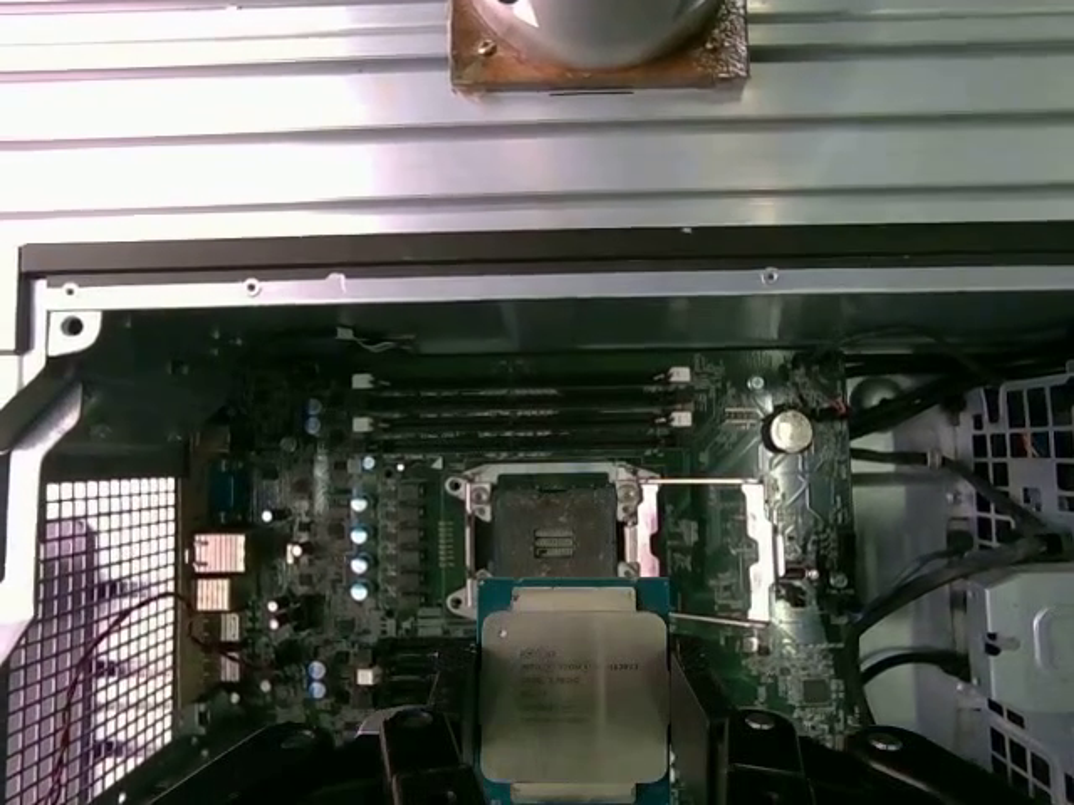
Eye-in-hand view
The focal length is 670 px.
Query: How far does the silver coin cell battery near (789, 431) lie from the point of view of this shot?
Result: 31.4 cm
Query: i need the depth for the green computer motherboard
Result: 32.1 cm
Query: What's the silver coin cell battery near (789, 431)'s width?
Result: 2.3 cm
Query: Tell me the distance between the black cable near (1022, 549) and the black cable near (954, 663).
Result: 10.4 cm
